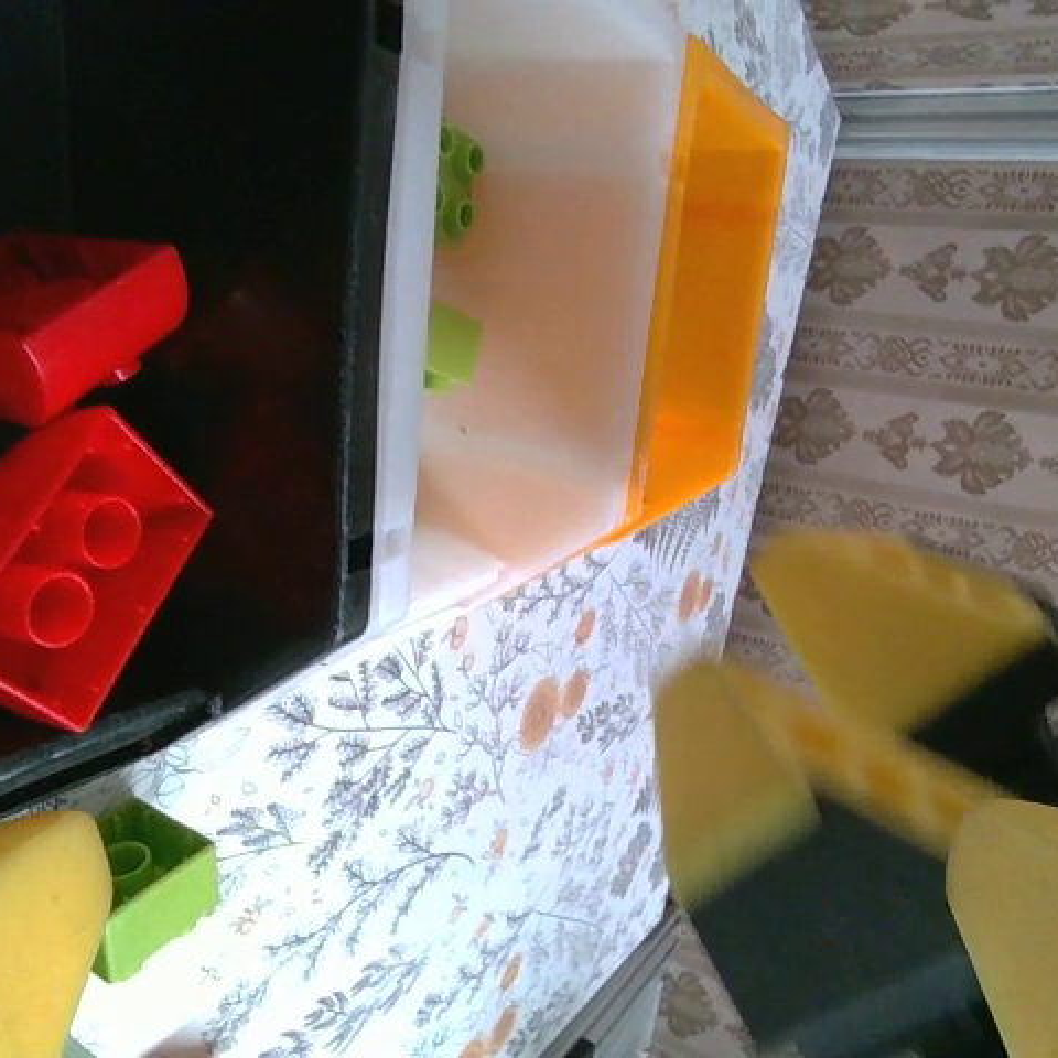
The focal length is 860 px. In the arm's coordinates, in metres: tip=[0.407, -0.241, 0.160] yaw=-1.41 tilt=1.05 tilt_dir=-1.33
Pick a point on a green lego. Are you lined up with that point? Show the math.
Green lego: pixel (159, 858)
Where the gripper would land if it went straight down: (18, 641)
Error right in the image ≈ 0.033 m
Error up in the image ≈ -0.085 m
Image right, in the arm's axes = (cos(yaw), sin(yaw)) = (cos(-1.41), sin(-1.41)) = (0.160, -0.987)
Image up, in the arm's axes = (-sin(yaw), cos(yaw)) = (0.987, 0.160)
Move = error right * image right + error up * image up = 0.033 * (0.160, -0.987) + (-0.085) * (0.987, 0.160) = (-0.079, -0.046) m
Goal = tip + move = (0.407, -0.241) + (-0.079, -0.046) = (0.328, -0.287) m
Length of the move = sqrt((-0.079)^2 + (-0.046)^2) = 0.091 m
Lined up (within 0.02 m)? 0.091 >= 0.02, so no
